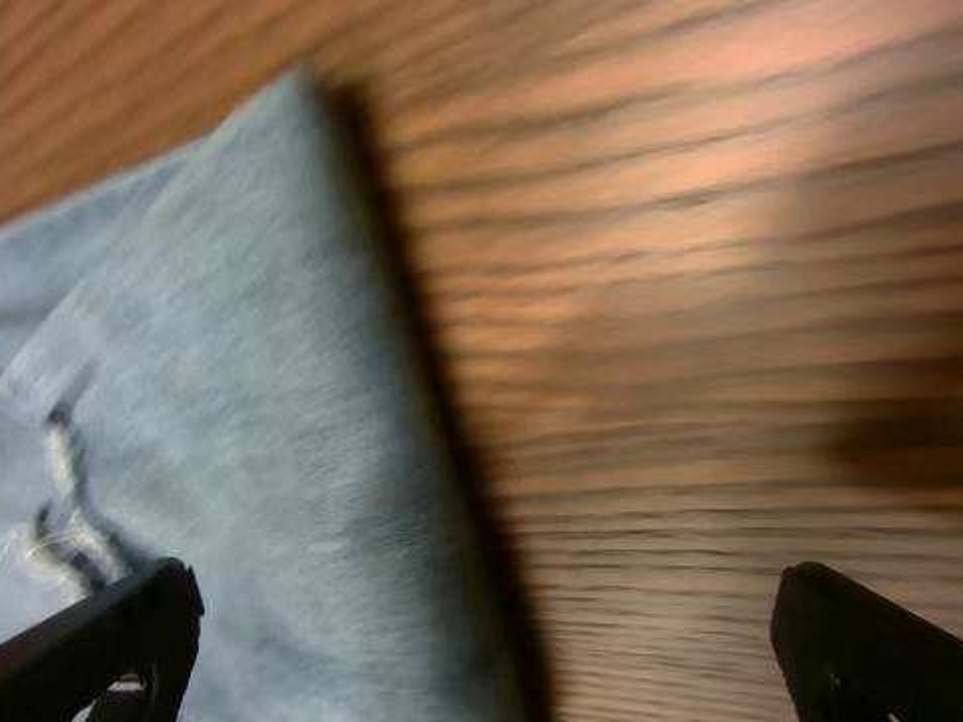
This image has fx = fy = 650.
[request] how much further does the gripper need to advance to be level with the denim
[reply] 85 millimeters
[request] How far do I need to slide sideways to line up with the denim?
[reply] left: 94 millimeters
